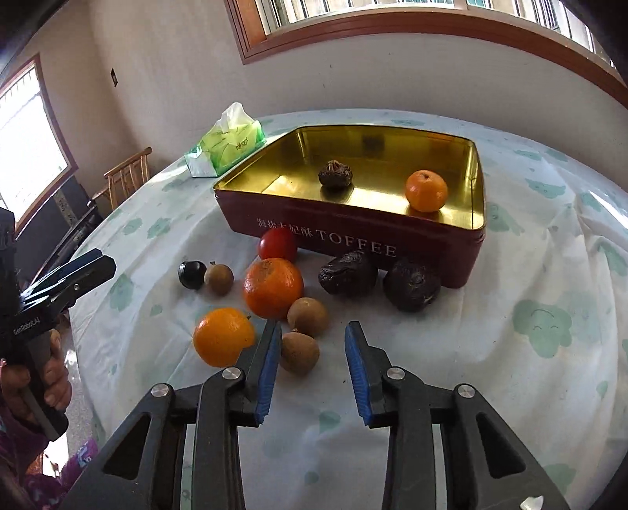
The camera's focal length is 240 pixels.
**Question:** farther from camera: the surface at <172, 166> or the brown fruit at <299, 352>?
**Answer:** the surface at <172, 166>

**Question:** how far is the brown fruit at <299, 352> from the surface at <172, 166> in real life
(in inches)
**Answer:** about 24.8 in

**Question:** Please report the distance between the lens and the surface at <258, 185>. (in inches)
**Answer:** about 10.7 in

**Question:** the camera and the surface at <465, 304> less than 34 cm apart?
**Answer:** yes

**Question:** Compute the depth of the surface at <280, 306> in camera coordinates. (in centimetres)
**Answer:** about 14.6 cm

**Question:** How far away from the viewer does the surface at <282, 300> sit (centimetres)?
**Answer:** about 14.5 cm

